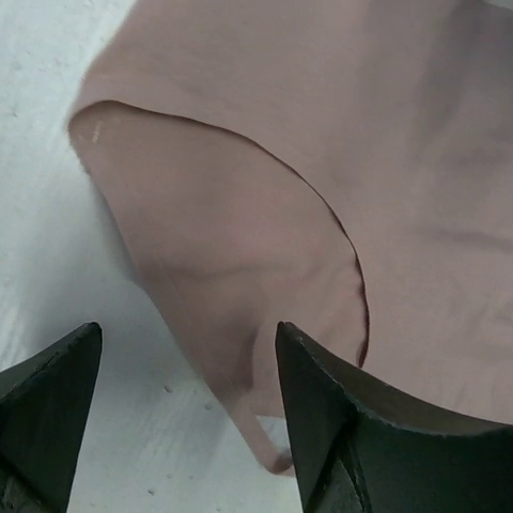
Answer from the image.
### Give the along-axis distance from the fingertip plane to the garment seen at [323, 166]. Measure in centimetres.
5.4 centimetres

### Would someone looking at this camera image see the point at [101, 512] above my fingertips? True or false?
False

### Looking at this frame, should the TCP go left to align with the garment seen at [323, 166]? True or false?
False

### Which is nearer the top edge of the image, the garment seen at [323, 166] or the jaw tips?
The garment seen at [323, 166]

